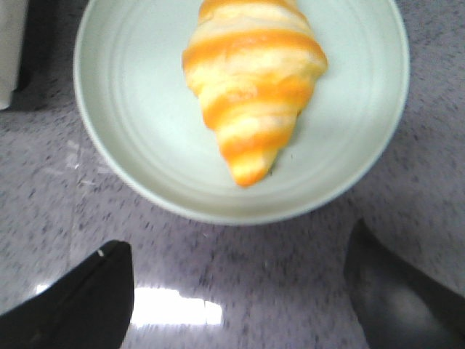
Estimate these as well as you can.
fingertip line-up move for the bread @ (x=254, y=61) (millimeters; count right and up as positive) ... [+9, +56]
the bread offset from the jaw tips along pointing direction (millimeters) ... 99
